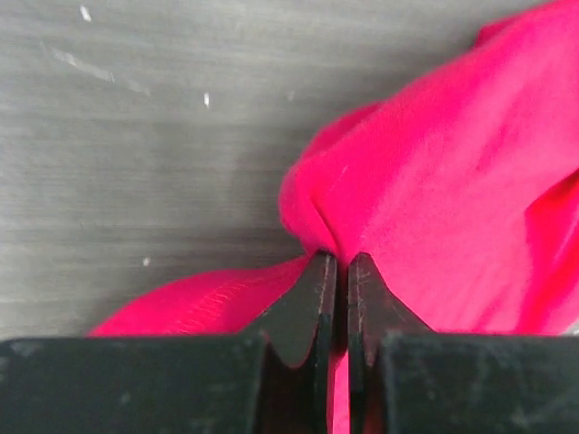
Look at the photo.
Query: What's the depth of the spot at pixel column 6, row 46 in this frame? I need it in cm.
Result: Roughly 19.2 cm
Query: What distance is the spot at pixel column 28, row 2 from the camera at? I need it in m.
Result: Roughly 0.193 m
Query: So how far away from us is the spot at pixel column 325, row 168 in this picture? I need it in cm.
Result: Roughly 15.8 cm
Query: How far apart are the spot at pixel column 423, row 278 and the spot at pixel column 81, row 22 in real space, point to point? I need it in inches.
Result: Roughly 6.9 in
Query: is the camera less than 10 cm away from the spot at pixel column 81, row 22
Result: No
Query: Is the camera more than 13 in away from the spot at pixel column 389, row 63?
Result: No
